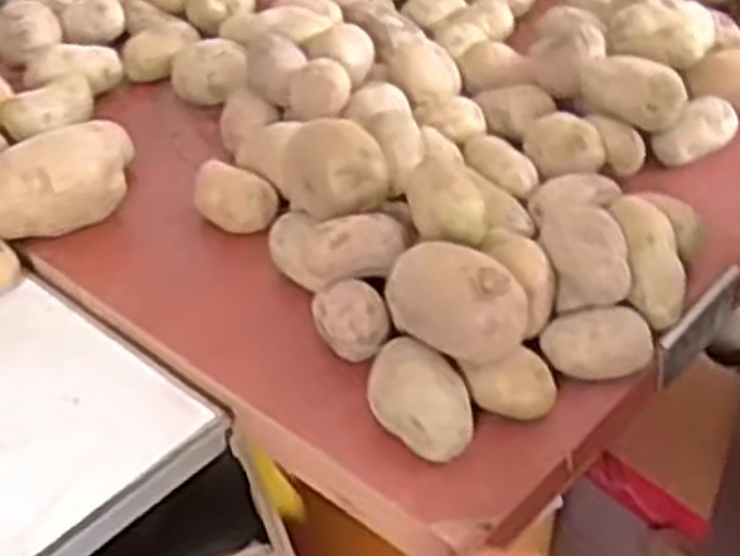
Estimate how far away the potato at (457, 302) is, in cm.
65.5
